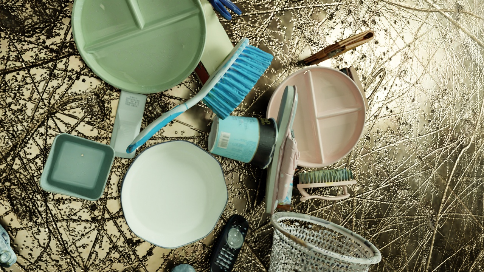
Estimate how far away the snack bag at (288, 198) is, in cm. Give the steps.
Edge pixels: (294, 175), (287, 211)
True size ~ 8.2 cm
Size in the image = sqrt((294 - 287)**2 + (211 - 175)**2) = 37 px
Focal length ~ 350 px
Distance = focal length * true size / size in the image = 350 * 8.2 / 37 = 77.6 cm
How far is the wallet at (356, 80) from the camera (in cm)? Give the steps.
Edge pixels: (341, 69), (367, 109)
True size ~ 11.7 cm
Size in the image = sqrt((367 - 341)**2 + (109 - 69)**2) = 48 px
Distance = focal length * true size / size in the image = 350 * 11.7 / 48 = 85.3 cm
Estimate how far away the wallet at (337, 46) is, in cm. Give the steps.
Edge pixels: (299, 62), (373, 32)
True size ~ 18.5 cm
Size in the image = sqrt((373 - 299)**2 + (62 - 32)**2) = 80 px
Distance = focal length * true size / size in the image = 350 * 18.5 / 80 = 80.9 cm
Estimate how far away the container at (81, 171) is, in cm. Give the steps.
Edge pixels: (46, 159), (108, 176)
True size ~ 10.6 cm
Size in the image = sqrt((108 - 46)**2 + (176 - 159)**2) = 64 px
Distance = focal length * true size / size in the image = 350 * 10.6 / 64 = 58.0 cm
